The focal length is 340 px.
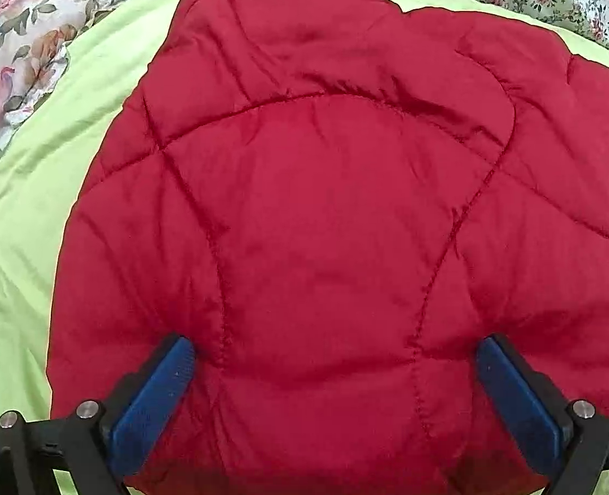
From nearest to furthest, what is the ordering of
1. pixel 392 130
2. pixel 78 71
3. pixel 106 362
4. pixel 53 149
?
pixel 106 362 → pixel 392 130 → pixel 53 149 → pixel 78 71

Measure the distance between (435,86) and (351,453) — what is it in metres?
0.15

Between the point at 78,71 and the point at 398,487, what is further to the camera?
the point at 78,71

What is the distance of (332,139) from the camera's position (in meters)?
0.12

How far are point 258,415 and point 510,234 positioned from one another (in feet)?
0.34

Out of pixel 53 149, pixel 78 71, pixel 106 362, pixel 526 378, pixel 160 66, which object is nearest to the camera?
pixel 526 378

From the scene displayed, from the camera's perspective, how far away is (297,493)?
87mm

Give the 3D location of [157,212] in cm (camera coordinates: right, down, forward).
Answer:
(-5.2, -1.2, 11.2)

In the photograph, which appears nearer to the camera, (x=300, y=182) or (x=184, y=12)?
(x=300, y=182)

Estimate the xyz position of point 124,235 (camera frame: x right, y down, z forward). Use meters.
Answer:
(-0.066, -0.004, 0.110)

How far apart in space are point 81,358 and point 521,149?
197 millimetres

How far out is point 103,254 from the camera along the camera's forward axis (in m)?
0.11

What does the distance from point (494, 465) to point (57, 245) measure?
0.900ft

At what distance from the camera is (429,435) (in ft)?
0.29

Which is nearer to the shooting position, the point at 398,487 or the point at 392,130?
the point at 398,487

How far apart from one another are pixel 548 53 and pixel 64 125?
0.42 metres

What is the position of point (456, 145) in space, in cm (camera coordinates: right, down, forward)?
(6.0, -4.1, 12.0)

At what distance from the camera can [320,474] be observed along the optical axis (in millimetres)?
87

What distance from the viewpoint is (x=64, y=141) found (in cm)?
24.9

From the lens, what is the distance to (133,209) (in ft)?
0.37

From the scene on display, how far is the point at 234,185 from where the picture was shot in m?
0.11

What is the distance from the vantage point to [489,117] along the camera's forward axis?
0.13 m

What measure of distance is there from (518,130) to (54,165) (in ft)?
1.13
